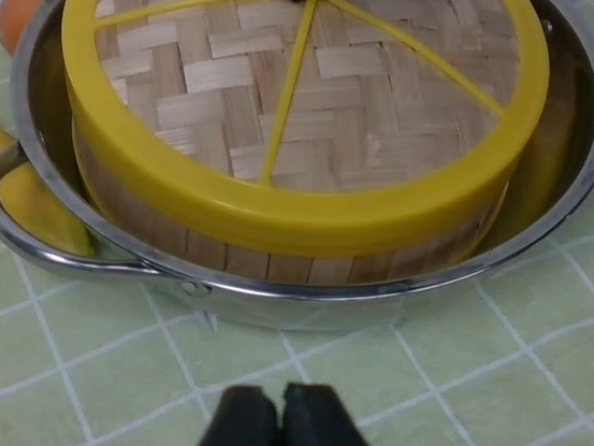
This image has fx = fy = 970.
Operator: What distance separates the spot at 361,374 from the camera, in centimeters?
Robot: 42.6
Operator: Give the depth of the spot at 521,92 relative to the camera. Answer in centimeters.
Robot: 42.9
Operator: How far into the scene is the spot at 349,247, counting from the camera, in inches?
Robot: 15.3
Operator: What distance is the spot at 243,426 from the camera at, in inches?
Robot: 4.0
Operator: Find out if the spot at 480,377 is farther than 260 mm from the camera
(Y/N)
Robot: Y
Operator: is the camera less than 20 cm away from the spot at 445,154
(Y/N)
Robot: N
